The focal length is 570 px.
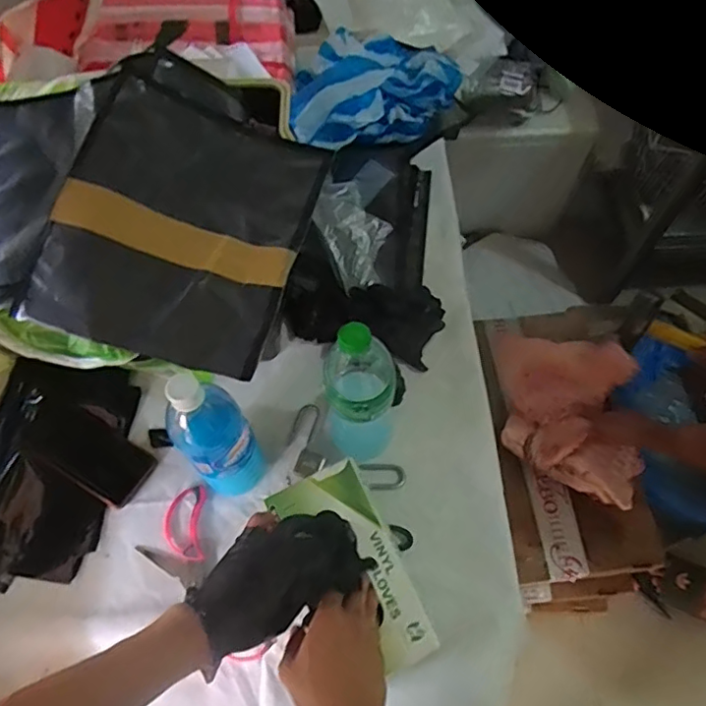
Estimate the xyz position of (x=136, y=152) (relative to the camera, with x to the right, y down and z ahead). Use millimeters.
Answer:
(-224, -207, 592)

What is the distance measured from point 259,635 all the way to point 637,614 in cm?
113.0

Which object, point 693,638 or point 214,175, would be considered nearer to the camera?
point 214,175

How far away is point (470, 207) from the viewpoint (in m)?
1.619

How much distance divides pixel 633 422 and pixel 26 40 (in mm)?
1177

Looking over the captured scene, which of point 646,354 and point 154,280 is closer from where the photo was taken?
point 154,280

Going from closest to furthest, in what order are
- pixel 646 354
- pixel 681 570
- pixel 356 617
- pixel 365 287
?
pixel 356 617, pixel 365 287, pixel 681 570, pixel 646 354

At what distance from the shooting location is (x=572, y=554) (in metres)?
1.083

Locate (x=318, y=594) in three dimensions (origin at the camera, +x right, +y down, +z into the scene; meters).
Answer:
(-0.035, 0.241, 0.572)

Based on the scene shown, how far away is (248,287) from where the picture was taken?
1.905ft

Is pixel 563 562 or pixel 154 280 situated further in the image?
pixel 563 562

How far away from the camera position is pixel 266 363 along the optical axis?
817 mm

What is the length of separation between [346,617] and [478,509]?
0.248 meters

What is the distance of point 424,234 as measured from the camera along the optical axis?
91.2cm

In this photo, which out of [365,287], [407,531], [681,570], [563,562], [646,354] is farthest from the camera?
[646,354]

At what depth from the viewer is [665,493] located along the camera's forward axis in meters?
1.392

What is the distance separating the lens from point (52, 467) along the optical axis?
768 millimetres

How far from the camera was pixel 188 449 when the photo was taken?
23.88 inches

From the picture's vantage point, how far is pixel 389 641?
58.8 centimetres

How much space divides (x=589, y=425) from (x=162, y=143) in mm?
886

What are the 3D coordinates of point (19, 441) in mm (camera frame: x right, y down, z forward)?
(-445, 117, 763)

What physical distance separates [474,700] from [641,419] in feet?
2.031

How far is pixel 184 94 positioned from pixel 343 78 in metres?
0.317
